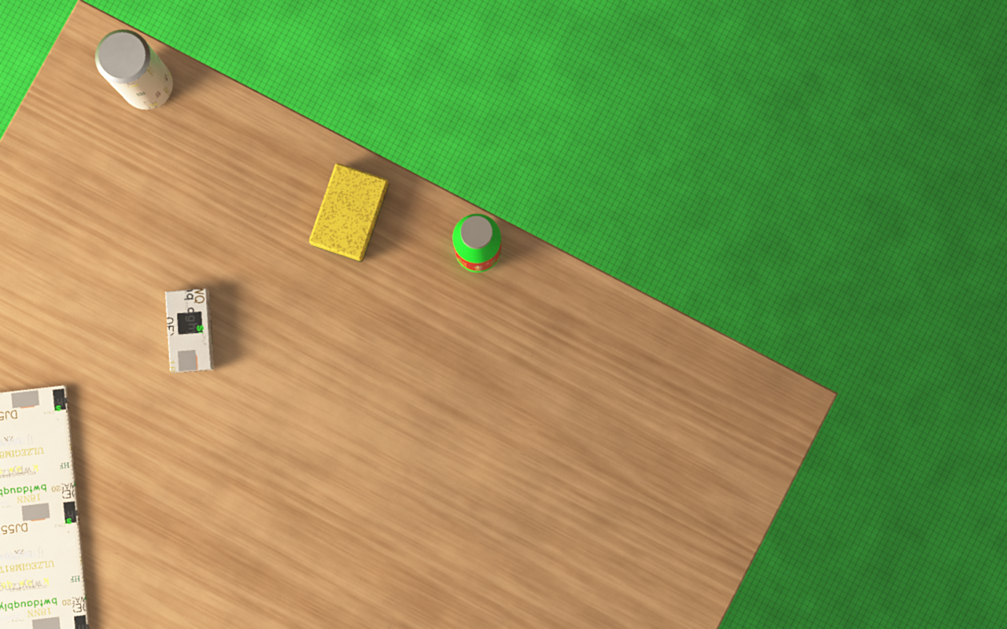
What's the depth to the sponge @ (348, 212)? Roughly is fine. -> 1.9 metres
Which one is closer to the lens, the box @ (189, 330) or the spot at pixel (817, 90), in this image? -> The box @ (189, 330)
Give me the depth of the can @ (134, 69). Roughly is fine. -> 1.8 metres
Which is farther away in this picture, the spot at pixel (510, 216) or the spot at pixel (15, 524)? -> The spot at pixel (510, 216)
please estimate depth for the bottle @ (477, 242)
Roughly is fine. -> 1.8 metres
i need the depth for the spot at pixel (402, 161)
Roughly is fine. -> 2.7 metres
